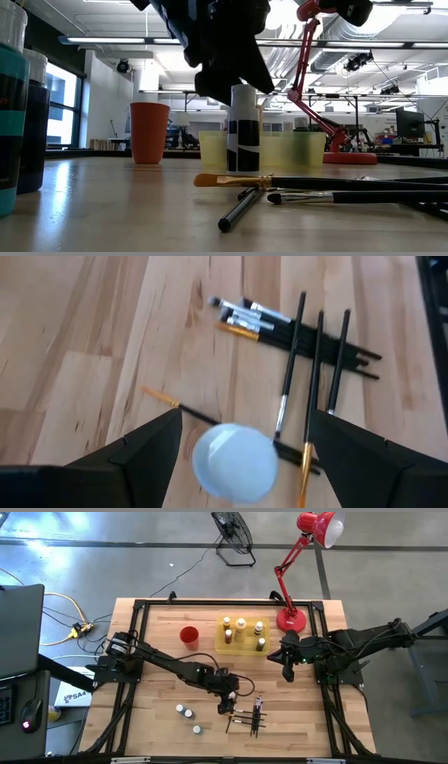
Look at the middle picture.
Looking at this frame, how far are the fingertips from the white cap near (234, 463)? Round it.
3 cm.
